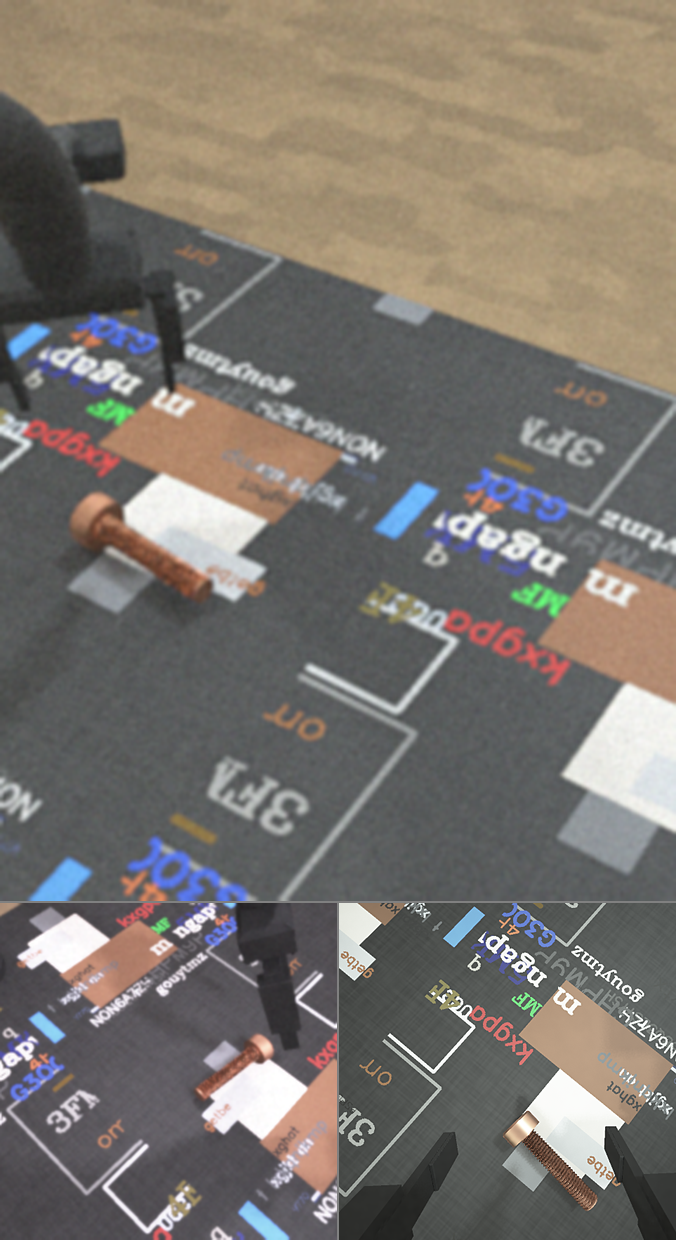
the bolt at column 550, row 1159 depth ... 240 mm
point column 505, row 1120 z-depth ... 280 mm
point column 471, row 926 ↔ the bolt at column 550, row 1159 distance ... 295 mm
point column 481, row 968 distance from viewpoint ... 306 mm
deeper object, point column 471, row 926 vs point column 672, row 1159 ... Point column 471, row 926
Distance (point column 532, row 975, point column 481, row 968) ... 64 mm
